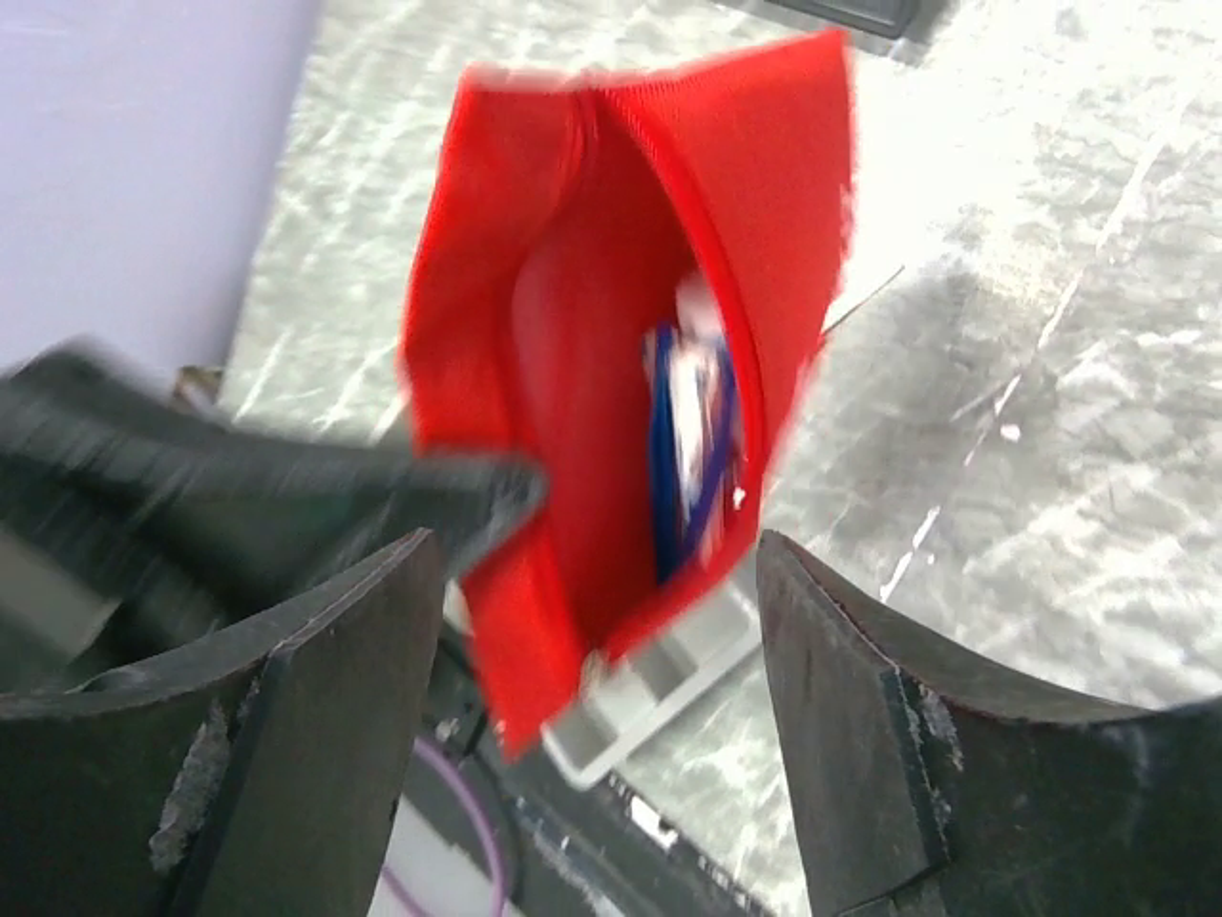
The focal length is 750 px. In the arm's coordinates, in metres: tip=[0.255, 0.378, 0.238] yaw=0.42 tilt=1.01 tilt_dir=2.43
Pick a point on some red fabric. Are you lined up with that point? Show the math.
Red fabric: at (587, 191)
Spot straight below the gripper: (733, 524)
Error right in the image: about -0.013 m
Error up in the image: about 0.077 m
Image right, in the arm's axes = (cos(yaw), sin(yaw)) = (cos(0.42), sin(0.42)) = (0.913, 0.408)
Image up, in the arm's axes = (-sin(yaw), cos(yaw)) = (-0.408, 0.913)
Move = error right * image right + error up * image up = -0.013 * (0.913, 0.408) + 0.077 * (-0.408, 0.913) = (-0.043, 0.065) m
Target = tip + move = (0.255, 0.378) + (-0.043, 0.065) = (0.212, 0.443) m
Distance to move = sqrt((-0.043)^2 + 0.065^2) = 0.078 m
Lined up (within 0.02 m)? 0.078 >= 0.02, so no
